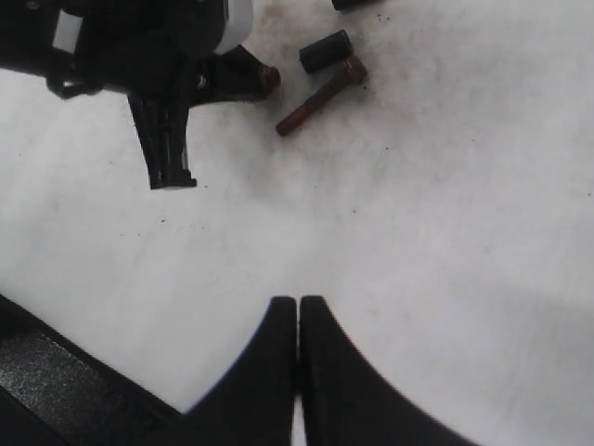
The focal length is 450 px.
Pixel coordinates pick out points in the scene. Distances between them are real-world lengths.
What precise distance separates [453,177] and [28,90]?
0.416m

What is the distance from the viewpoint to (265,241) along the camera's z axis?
32.4 centimetres

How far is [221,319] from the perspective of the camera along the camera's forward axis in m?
0.331

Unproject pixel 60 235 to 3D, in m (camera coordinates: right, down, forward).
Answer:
(-0.213, 0.029, 0.410)

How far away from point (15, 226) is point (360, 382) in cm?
45.8

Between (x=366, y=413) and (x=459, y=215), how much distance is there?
22.3 cm

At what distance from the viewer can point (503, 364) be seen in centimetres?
25.2

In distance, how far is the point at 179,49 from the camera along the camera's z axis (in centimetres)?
23.2

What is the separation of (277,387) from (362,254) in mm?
223

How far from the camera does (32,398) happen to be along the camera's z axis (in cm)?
39.4

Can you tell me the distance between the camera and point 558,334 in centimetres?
24.3

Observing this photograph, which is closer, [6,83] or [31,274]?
[31,274]

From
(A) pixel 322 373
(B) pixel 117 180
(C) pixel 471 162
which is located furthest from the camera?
(B) pixel 117 180

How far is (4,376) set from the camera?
1.343 feet

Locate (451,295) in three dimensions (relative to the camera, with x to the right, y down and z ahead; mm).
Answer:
(90, 54, 268)

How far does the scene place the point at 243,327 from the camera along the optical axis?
322 mm

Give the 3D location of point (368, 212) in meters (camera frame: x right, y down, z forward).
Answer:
(0.045, 0.006, 0.295)

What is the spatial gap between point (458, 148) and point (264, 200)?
136 mm

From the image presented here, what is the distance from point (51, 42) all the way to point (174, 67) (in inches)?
2.30

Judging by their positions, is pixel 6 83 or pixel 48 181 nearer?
pixel 48 181

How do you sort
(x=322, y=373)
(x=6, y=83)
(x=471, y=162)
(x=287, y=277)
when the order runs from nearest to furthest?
(x=322, y=373) → (x=471, y=162) → (x=287, y=277) → (x=6, y=83)

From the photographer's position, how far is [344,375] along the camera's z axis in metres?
0.079
